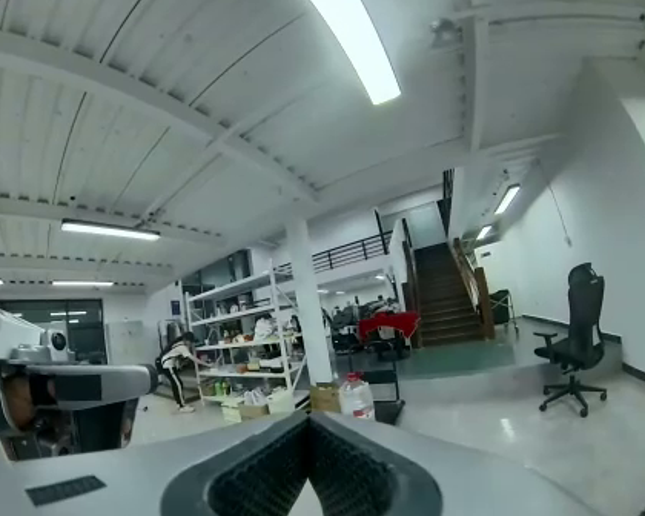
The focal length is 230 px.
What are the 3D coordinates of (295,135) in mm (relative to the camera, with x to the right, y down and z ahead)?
(-245, -1178, 2157)

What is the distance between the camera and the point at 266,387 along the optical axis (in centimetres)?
298.9

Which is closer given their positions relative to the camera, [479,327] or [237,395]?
[237,395]

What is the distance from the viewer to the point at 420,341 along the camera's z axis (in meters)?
4.046

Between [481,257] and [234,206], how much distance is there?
5806 millimetres

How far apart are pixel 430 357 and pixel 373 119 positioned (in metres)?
3.277

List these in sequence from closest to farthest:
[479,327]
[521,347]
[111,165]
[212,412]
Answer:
[111,165], [521,347], [212,412], [479,327]

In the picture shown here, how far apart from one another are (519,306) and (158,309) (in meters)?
9.466

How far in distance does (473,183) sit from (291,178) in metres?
2.642

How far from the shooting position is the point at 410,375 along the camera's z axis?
2551mm

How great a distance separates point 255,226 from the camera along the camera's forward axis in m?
3.640

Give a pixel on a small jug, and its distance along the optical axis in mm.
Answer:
(355, 398), 1596 mm

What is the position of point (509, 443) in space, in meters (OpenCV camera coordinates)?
(1.415, 1.276, 1.108)

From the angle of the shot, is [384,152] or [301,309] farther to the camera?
[301,309]

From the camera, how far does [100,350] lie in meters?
3.999

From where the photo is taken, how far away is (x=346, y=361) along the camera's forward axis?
165.64 inches

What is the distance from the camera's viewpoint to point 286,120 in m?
1.948

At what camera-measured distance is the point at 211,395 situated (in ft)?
10.234
